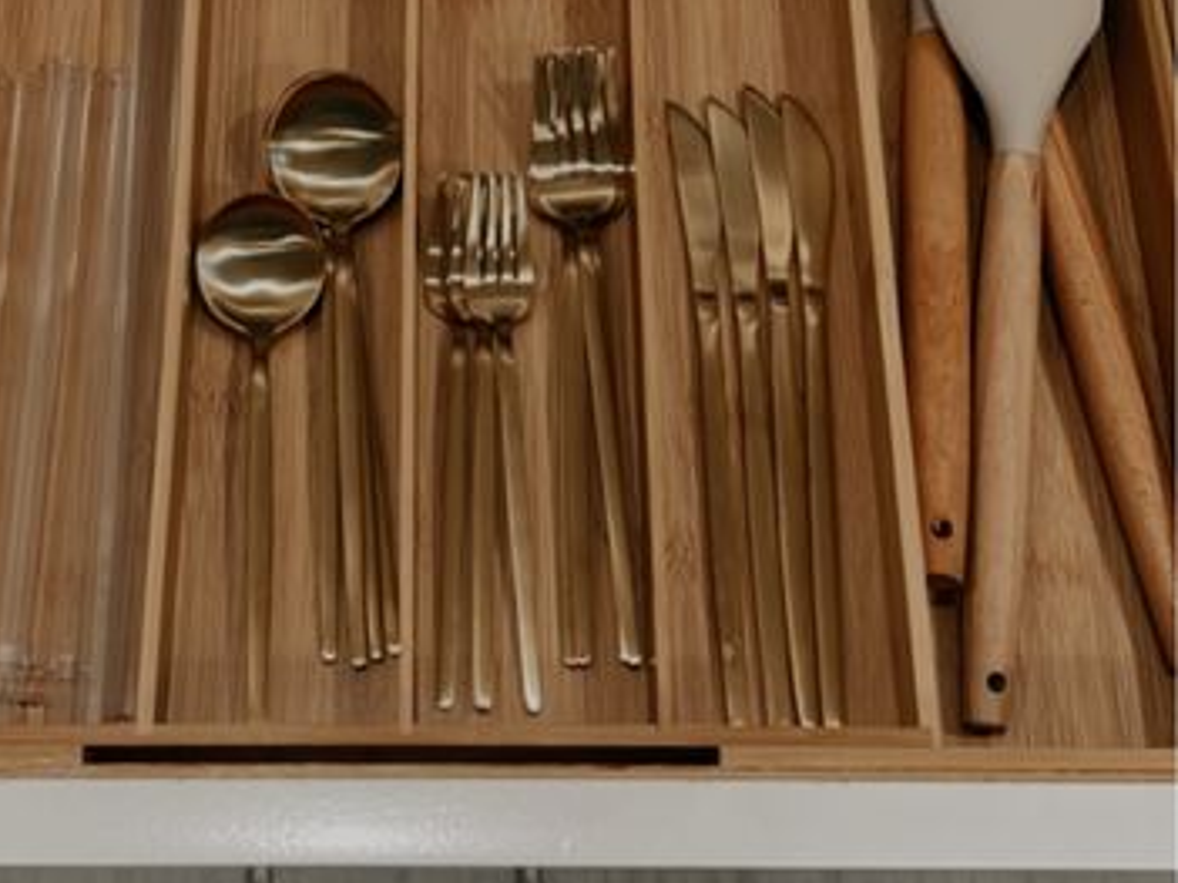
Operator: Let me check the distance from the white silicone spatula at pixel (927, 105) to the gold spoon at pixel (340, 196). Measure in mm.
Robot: 198 millimeters
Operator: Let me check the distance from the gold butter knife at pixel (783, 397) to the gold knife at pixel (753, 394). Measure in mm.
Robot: 10 millimeters
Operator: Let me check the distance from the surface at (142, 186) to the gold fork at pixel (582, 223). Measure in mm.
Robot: 151 millimeters
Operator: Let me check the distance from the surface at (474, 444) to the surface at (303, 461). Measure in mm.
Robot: 58 millimeters
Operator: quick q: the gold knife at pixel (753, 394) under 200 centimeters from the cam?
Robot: yes
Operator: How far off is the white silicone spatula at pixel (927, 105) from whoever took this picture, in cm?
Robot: 83 centimeters
